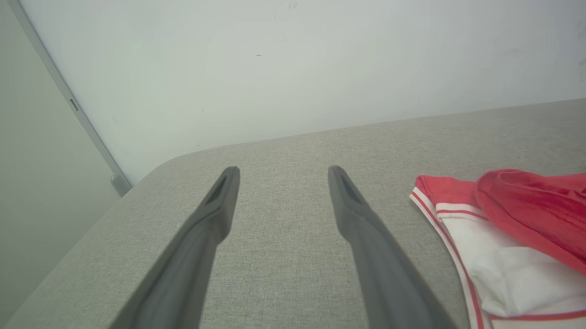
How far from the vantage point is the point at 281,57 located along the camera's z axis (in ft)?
1.92

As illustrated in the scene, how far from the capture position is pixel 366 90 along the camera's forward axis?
61.6 cm

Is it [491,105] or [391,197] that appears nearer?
[391,197]

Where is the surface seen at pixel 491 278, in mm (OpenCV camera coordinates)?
(133, 82, 144)

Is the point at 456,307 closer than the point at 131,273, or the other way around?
the point at 456,307

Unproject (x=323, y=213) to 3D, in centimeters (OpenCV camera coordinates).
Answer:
(3.5, 6.7, 26.3)

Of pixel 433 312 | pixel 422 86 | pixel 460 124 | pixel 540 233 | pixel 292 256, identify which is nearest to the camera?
pixel 433 312

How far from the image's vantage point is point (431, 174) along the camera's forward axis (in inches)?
11.13

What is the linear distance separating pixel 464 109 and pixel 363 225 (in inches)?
29.14

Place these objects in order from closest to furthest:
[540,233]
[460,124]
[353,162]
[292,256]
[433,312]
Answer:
[433,312], [540,233], [292,256], [353,162], [460,124]

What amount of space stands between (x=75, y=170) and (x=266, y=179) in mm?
708

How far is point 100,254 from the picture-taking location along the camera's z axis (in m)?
0.29

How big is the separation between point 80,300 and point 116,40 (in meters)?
0.64

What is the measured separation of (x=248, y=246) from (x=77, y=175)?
75.7cm

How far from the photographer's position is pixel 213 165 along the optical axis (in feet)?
1.42

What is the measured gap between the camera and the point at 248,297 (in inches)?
7.87

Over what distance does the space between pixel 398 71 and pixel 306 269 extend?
0.57 m

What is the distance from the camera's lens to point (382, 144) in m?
0.37

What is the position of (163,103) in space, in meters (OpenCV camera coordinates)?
(-0.396, -0.165, 0.673)

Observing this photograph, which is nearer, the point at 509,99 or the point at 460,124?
the point at 460,124

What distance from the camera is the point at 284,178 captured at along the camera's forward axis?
33.9 cm

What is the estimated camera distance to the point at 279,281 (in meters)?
0.21

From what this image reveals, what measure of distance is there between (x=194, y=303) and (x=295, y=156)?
334mm
